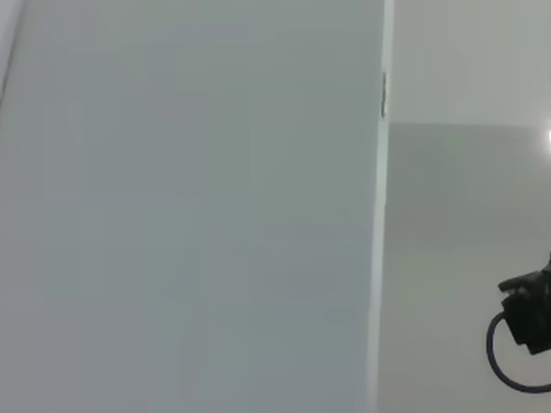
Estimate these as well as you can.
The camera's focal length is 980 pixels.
Operator: is point (420, 199) closer than 400 centimeters to the camera
Write 1 for yes and 0 for no.
Robot: 1
Operator: So how far away from us is point (353, 68) in this picture in cm?
Robot: 96.5
Operator: How far back from the lens is point (260, 291) in cm?
Robot: 86.9
Operator: Is point (511, 231) more remote from the camera than point (298, 144)? Write 1 for yes and 0 for no.
Robot: 1
Operator: What depth would a depth sensor at the camera report for point (320, 218) in cm?
Robot: 89.5
Operator: What's the camera depth reading for point (354, 305) in cm?
Robot: 85.2
